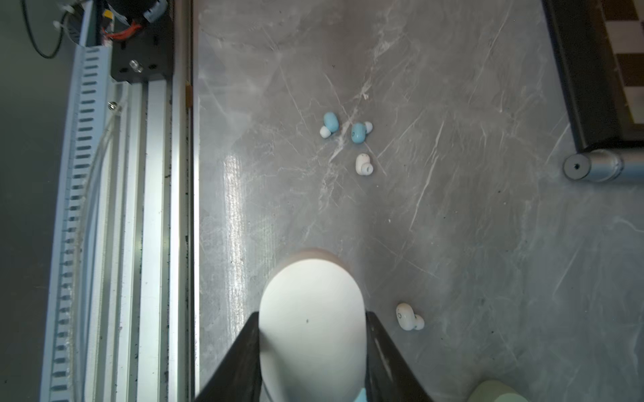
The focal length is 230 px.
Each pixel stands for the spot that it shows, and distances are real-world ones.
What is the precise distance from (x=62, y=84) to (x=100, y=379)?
314 mm

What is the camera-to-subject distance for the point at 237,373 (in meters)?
0.064

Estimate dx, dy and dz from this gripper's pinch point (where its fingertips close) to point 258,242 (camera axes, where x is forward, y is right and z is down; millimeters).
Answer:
(140, -58, -3)

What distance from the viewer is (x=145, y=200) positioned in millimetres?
248

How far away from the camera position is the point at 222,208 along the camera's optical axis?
243mm

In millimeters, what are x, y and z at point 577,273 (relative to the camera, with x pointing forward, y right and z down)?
(223, 260, 73)

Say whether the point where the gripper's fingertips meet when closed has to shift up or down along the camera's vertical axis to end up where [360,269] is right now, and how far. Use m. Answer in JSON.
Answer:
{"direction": "down", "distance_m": 0.020}

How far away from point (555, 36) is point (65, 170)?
0.588m

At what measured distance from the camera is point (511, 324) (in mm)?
215

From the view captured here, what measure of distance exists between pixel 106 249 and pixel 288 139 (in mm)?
220

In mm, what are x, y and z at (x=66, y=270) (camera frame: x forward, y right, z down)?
(233, -256, 74)

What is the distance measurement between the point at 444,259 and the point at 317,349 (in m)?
0.198

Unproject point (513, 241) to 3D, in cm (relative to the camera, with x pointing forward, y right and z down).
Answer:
(22.9, 20.2, 4.5)

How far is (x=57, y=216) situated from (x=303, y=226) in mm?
267

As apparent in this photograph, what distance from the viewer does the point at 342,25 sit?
0.929 feet

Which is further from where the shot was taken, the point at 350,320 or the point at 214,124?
the point at 214,124

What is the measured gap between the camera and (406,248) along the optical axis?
23.0 centimetres

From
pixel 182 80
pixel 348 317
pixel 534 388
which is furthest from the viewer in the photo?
pixel 182 80

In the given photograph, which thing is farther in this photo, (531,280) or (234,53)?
(234,53)

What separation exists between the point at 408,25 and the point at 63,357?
50.2cm

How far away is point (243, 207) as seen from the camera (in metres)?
0.242

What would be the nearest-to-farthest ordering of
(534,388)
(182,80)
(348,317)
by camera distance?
(348,317)
(534,388)
(182,80)

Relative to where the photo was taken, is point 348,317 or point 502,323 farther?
point 502,323

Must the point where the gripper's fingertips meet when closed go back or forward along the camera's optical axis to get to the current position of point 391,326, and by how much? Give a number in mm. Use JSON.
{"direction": "forward", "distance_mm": 123}

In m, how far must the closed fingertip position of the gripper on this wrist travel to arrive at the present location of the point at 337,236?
0.142

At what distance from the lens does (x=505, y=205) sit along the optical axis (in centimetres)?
23.6

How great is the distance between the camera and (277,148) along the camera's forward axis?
0.833 ft
